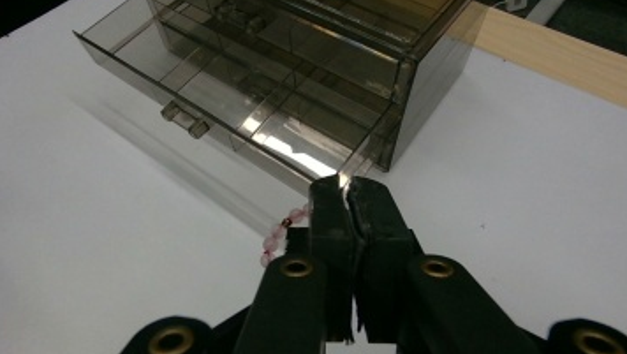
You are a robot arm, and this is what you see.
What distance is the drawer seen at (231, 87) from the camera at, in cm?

32.9

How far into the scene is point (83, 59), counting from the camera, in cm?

35.8

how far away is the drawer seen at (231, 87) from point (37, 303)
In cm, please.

20.8

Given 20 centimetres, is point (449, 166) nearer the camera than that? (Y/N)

N.

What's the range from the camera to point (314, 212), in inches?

3.5

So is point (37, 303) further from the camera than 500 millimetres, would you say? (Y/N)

N.

